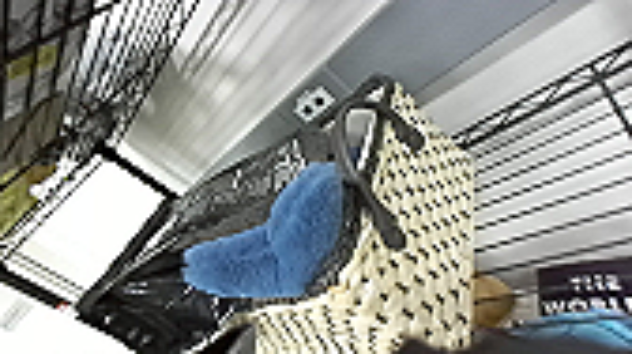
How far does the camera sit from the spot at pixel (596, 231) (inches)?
Approximately 19.8 in.

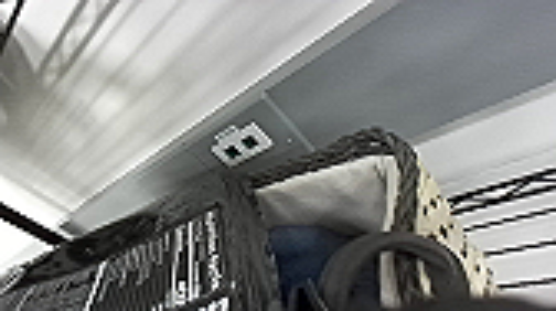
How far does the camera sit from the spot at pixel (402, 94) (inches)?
Approximately 9.9 in.

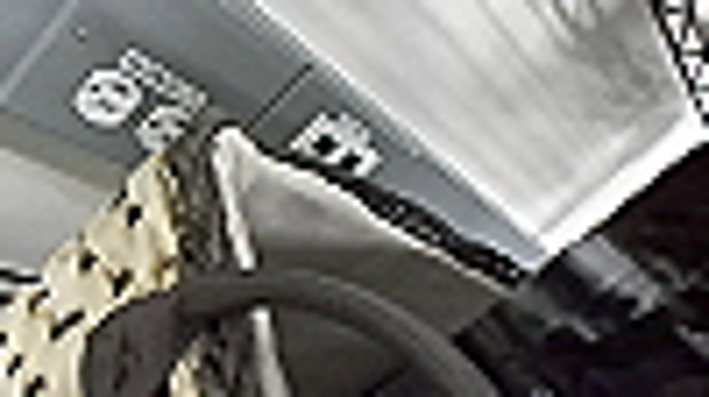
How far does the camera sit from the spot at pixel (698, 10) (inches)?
Approximately 19.5 in.

